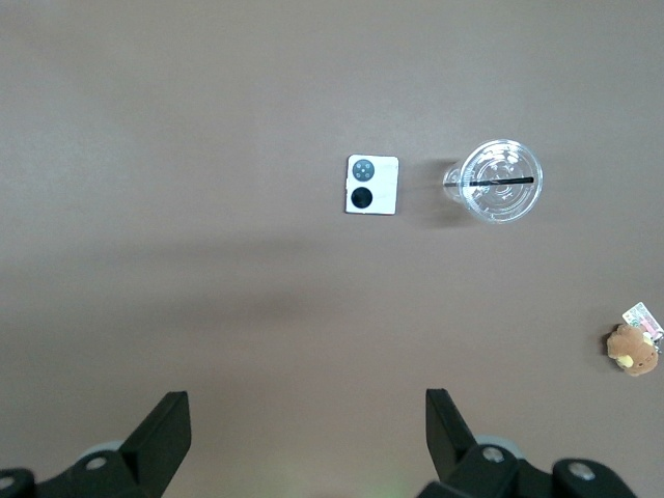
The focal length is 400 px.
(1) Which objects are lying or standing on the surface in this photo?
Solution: Clear plastic cup, white two-circle object, small brown plush
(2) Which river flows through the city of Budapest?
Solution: The Danube flows through Budapest.
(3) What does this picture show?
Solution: A robot gripper's black fingers are seen above a plain greyish surface with a few small items spread out on it.
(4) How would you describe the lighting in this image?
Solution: The lighting is soft and fairly dim, with faint shadows and a dull glare on the surface.
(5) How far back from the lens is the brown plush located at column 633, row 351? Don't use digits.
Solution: Six hundred ten millimetres
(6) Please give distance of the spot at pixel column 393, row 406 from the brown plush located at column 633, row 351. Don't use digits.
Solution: Three hundred seventy-eight millimetres
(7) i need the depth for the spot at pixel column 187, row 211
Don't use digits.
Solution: Six hundred nine millimetres
